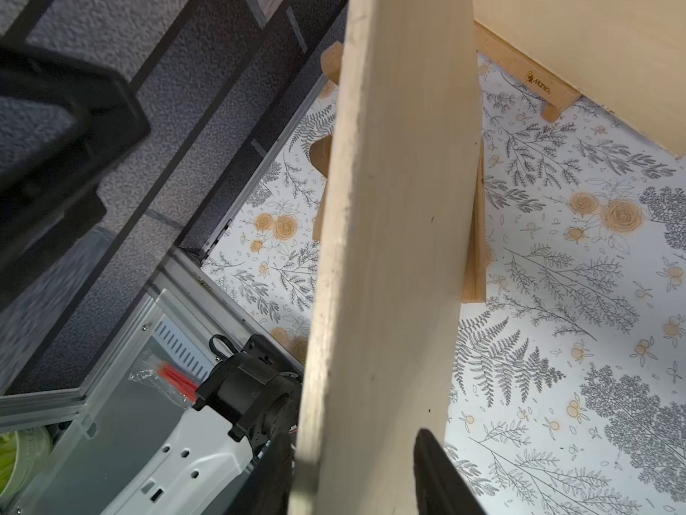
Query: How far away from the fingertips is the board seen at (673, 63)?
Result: approx 44.4 cm
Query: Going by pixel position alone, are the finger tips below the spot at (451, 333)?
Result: yes
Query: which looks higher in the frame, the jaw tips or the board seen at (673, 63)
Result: the board seen at (673, 63)
